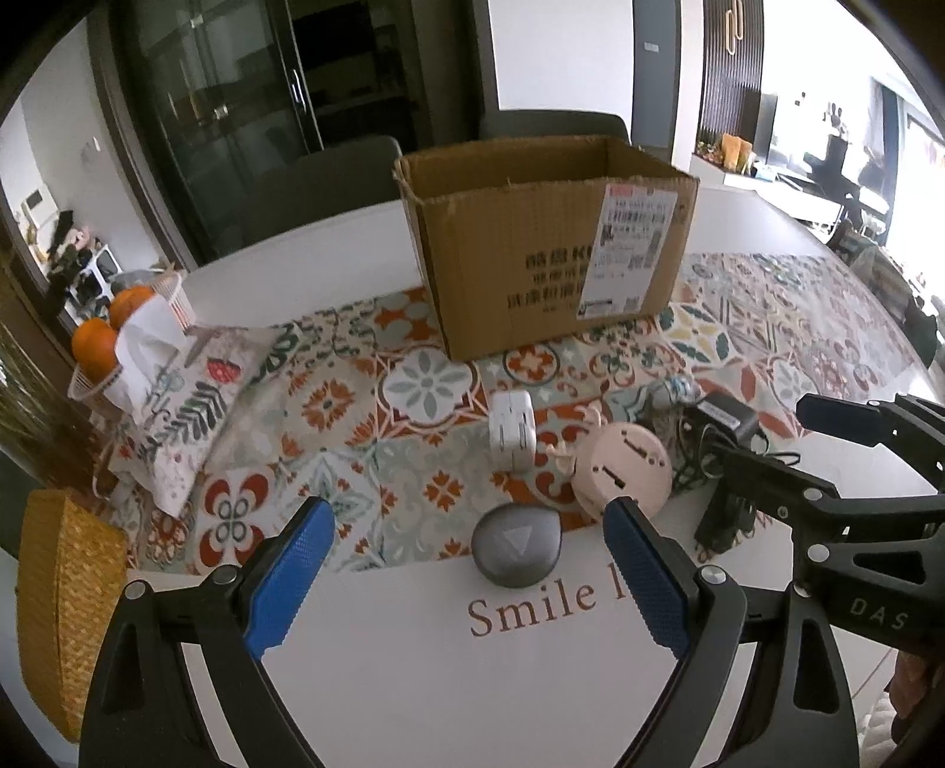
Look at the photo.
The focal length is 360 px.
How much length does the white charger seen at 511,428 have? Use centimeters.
5.5 centimetres
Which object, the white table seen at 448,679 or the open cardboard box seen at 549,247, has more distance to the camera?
the open cardboard box
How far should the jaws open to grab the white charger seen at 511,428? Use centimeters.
3.0 centimetres
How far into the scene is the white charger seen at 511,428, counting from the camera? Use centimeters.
22.8 centimetres
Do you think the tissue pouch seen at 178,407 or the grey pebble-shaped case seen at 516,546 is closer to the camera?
the grey pebble-shaped case
